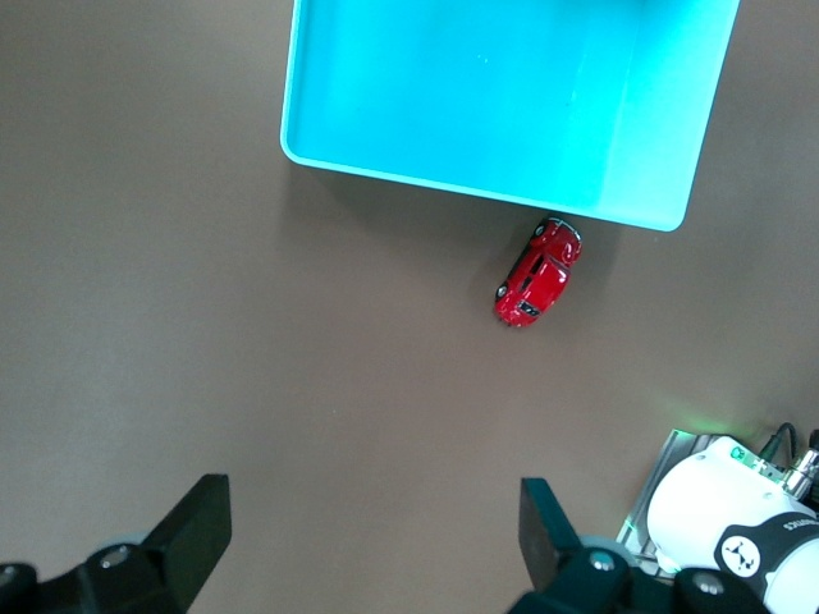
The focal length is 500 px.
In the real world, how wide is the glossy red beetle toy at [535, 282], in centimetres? 4.9 cm
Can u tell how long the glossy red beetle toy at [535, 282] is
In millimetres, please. 105 mm
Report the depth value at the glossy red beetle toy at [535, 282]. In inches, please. 17.5 in
